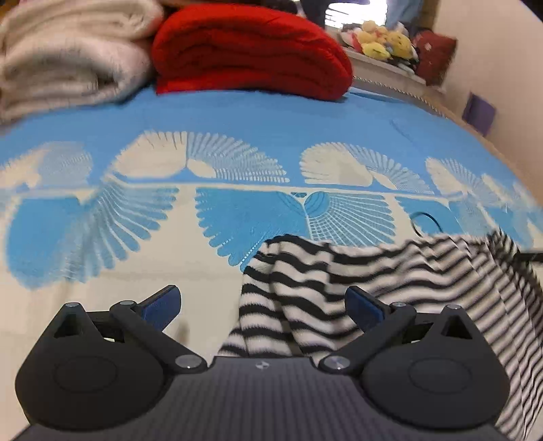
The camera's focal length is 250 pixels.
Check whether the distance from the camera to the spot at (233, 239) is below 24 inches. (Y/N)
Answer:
Y.
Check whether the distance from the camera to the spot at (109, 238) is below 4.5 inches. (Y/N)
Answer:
N.
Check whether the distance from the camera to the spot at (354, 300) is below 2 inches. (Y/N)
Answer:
N.
